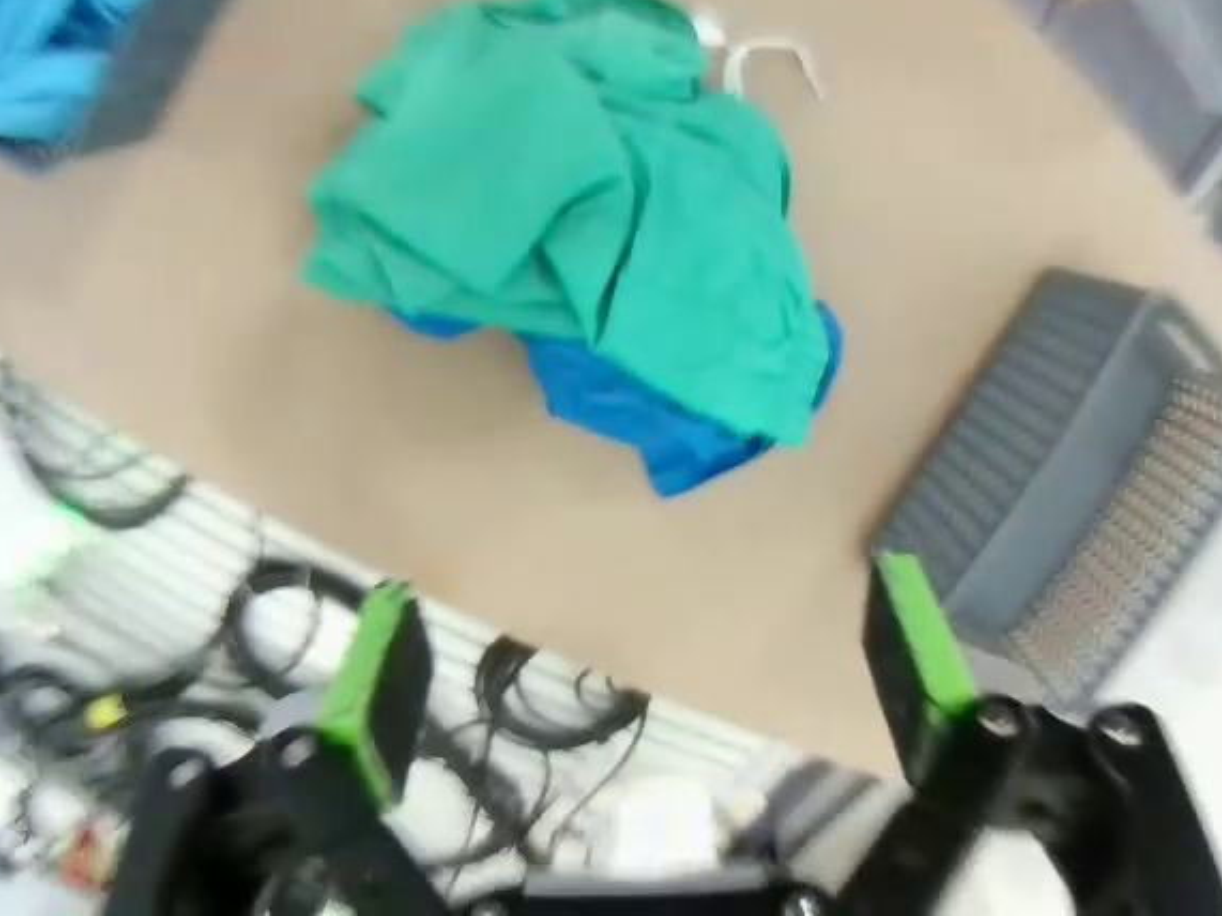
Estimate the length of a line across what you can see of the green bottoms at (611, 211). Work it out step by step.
Real size ~ 19.4 cm
Endpoints: (528, 350), (705, 56)
Size in pixels = sqrt((705 - 528)**2 + (350 - 56)**2) = 343 px
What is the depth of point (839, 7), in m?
0.450
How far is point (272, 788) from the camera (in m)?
0.086
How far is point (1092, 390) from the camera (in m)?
0.440
